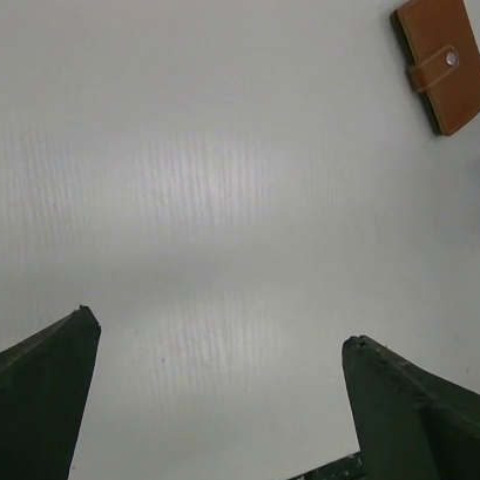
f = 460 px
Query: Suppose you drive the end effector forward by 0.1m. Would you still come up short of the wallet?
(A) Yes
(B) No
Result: A
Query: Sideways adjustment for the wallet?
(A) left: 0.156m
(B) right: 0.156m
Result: B
